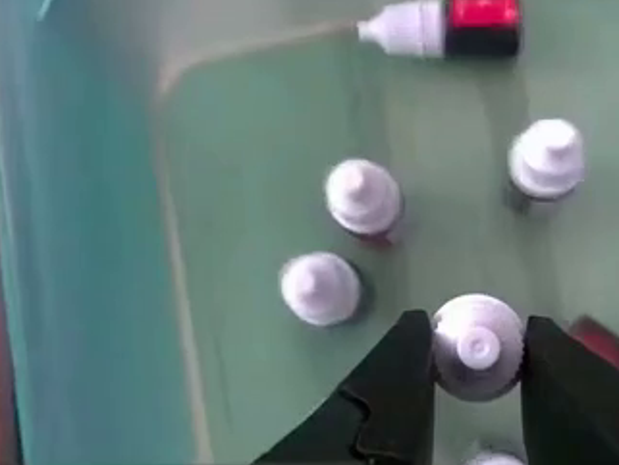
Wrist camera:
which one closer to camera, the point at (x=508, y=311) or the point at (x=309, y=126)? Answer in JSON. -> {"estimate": "point at (x=508, y=311)"}
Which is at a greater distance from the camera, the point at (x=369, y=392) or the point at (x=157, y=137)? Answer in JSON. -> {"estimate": "point at (x=157, y=137)"}
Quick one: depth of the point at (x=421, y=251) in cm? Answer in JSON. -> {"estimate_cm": 18.5}
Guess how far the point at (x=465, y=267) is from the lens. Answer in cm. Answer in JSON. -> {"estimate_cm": 18.1}
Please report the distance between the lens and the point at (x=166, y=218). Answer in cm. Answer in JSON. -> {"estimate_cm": 20.5}
